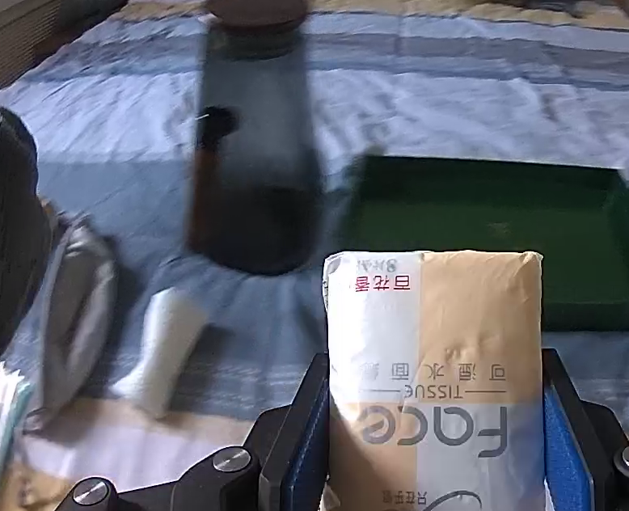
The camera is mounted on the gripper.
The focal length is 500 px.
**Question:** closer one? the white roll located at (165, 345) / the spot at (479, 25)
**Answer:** white roll located at (165, 345)

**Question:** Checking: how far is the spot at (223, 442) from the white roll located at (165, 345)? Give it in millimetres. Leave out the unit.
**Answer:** 89

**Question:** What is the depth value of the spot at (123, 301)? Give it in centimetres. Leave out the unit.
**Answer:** 50.1

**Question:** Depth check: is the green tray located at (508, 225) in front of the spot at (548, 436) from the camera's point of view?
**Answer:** no

